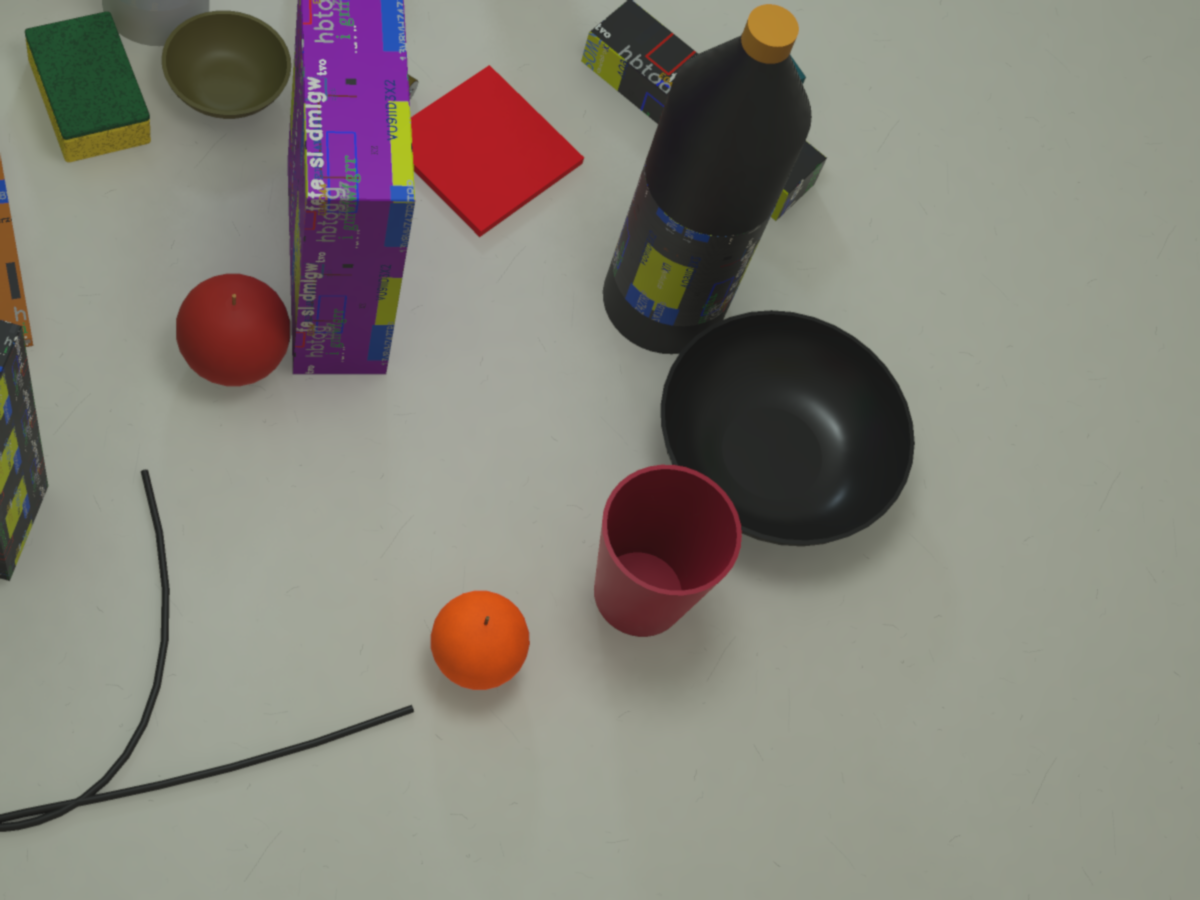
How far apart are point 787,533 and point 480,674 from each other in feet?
0.78

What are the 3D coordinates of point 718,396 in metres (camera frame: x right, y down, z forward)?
(0.081, -0.037, 1.387)

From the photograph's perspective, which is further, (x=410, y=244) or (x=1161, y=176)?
(x=1161, y=176)

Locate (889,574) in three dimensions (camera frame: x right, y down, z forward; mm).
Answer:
(195, 84, 1359)

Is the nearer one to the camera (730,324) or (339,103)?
(339,103)

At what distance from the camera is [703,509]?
126.7 cm

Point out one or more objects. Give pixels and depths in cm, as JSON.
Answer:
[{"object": "bowl", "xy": [226, 64], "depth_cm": 144.2}, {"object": "tile", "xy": [488, 150], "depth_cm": 144.3}]

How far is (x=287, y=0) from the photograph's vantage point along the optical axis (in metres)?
1.48

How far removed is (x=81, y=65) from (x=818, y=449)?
0.57 meters

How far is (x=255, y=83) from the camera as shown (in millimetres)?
1439

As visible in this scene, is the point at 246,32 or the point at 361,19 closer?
the point at 361,19

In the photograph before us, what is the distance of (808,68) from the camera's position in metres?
1.54

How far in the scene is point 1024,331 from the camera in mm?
1465

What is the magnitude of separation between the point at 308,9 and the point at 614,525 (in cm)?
36.8

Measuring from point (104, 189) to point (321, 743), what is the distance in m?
0.42

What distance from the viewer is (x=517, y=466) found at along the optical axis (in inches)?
53.02

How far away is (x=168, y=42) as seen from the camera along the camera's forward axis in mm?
1412

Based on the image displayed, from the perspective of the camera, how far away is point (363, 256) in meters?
1.22
